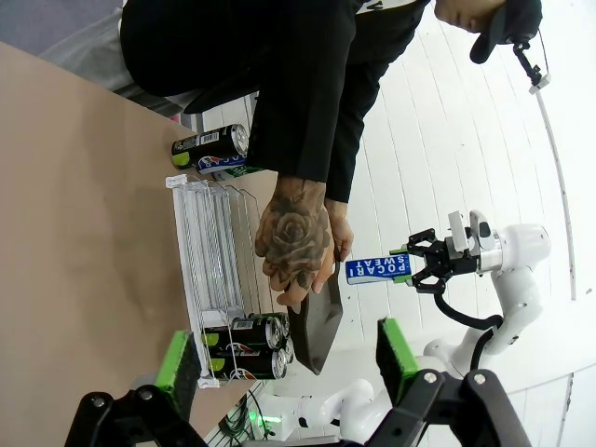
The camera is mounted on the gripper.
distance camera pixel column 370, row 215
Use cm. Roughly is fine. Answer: 209
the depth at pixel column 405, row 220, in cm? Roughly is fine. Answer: 203
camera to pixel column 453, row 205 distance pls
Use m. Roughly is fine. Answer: 1.96
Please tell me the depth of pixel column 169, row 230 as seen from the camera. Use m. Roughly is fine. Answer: 0.54
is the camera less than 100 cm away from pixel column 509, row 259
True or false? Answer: true
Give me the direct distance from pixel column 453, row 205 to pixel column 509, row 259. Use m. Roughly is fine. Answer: 1.51
